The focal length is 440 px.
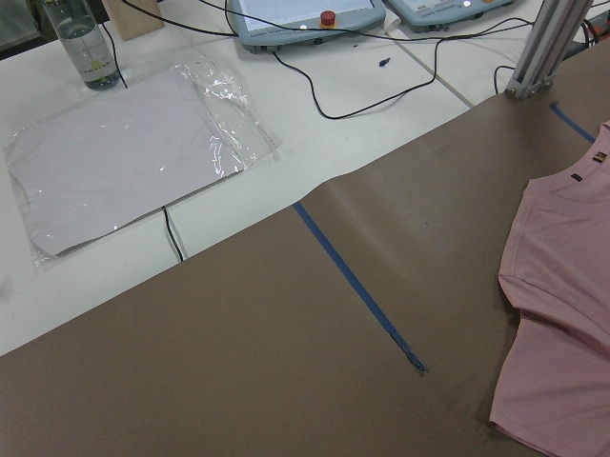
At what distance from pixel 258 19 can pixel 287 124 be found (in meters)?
0.257

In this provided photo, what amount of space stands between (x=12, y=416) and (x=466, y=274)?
1.658 ft

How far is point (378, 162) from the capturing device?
59.9 centimetres

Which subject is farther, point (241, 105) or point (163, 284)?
point (241, 105)

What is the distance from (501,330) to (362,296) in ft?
0.497

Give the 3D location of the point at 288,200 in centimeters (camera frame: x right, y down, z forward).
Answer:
(-2.7, -4.8, 69.9)

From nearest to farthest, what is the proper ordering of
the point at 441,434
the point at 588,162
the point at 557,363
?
the point at 441,434, the point at 557,363, the point at 588,162

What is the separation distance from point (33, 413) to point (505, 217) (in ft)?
1.869

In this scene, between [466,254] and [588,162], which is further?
[588,162]

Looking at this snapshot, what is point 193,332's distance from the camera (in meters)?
0.485

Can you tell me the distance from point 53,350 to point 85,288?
161 millimetres

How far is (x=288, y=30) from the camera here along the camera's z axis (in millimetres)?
865

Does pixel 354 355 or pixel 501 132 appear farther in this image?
pixel 501 132

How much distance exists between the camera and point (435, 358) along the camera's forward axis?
1.514 ft

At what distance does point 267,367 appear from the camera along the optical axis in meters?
0.463

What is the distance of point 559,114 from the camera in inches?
24.93

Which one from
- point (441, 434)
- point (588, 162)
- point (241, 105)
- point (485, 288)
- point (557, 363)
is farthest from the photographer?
point (241, 105)

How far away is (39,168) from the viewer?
0.738 meters

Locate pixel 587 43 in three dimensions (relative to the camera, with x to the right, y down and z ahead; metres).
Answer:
(0.524, -0.349, 0.818)

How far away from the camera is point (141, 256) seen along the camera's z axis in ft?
2.143

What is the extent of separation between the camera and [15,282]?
0.638 meters

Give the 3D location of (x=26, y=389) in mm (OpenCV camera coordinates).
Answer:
(-291, 166, 460)

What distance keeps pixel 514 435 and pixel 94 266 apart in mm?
573
